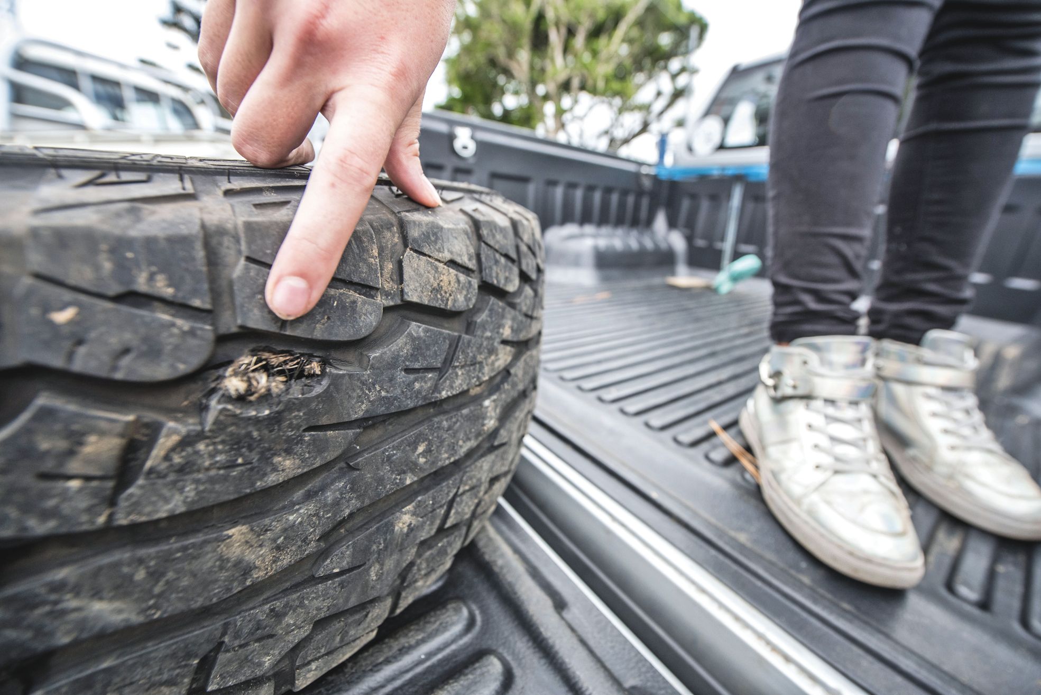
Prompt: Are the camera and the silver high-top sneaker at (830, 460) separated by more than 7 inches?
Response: yep

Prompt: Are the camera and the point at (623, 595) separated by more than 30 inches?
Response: nope

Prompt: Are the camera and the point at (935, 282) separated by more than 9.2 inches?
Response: yep

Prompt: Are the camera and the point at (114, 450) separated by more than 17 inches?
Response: nope

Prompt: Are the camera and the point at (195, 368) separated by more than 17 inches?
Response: nope

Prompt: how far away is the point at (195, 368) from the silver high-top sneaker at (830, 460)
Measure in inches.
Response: It's about 19.0 inches.

